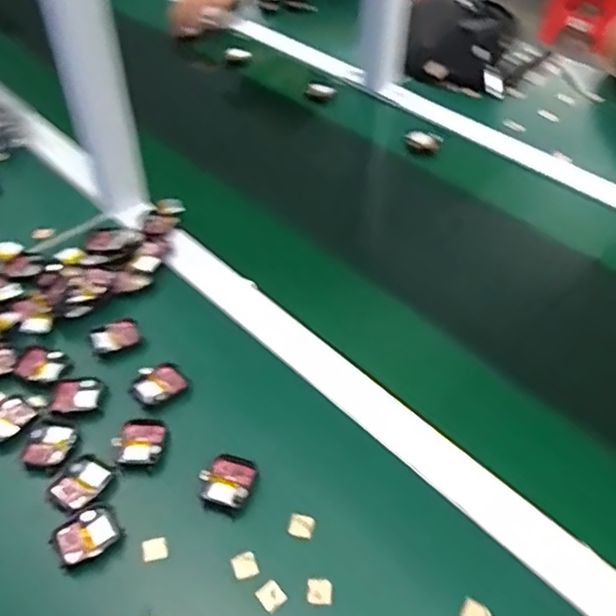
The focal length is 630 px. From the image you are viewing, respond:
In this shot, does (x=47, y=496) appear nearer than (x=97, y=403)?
Yes

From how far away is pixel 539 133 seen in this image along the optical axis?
872 mm

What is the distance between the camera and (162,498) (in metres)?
0.49

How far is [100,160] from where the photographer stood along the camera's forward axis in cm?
72.1

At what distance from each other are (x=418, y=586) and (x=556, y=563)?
102 mm

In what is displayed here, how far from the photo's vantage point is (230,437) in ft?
1.72

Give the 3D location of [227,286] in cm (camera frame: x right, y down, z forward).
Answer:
(-8.3, -2.2, 65.6)

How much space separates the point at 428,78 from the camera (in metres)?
0.97

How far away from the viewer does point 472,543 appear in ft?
1.53

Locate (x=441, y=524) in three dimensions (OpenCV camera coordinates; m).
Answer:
(0.101, 0.164, 0.479)

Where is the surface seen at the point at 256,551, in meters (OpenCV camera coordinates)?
(-0.037, 0.177, 0.459)

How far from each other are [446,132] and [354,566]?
0.60 meters

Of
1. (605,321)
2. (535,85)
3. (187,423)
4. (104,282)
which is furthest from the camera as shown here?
(535,85)

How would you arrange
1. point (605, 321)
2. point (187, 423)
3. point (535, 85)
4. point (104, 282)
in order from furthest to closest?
1. point (535, 85)
2. point (605, 321)
3. point (104, 282)
4. point (187, 423)

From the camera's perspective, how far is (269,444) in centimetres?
52.7

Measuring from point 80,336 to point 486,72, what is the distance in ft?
2.34

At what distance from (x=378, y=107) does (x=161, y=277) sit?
0.45 metres

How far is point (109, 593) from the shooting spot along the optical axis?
441mm

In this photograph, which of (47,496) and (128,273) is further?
(128,273)

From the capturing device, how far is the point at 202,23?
109.8 cm

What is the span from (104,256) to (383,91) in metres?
0.51

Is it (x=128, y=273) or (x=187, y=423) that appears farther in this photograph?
(x=128, y=273)

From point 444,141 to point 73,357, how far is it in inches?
21.66
